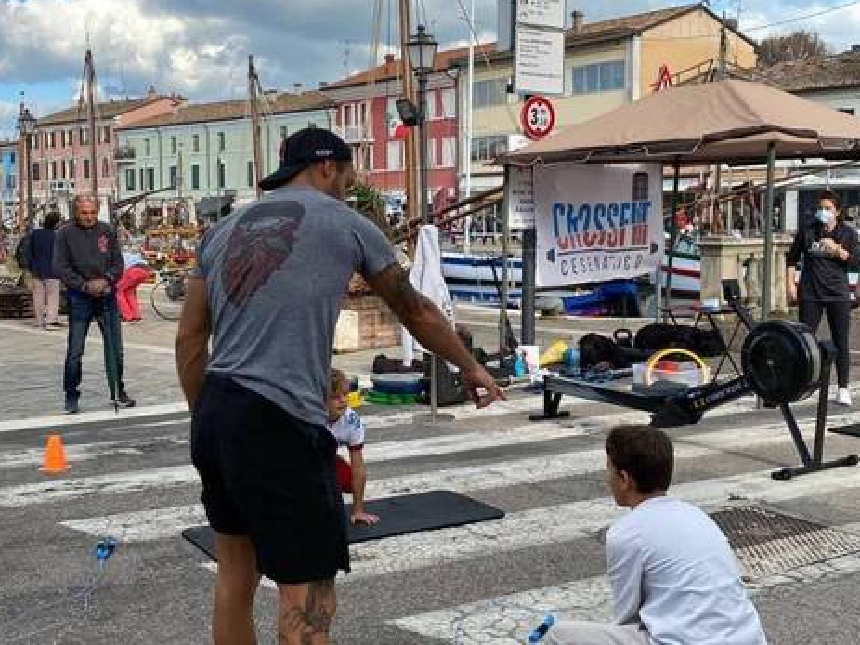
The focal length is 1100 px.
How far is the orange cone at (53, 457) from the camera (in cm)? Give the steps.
Endpoints: (53, 432), (53, 476)
Physical span ~ 30.6 cm
Apparent span = 476 - 432 = 44 px
Distance from the camera = focal length * physical span / apparent span = 1100 * 30.6 / 44 = 765.0 cm
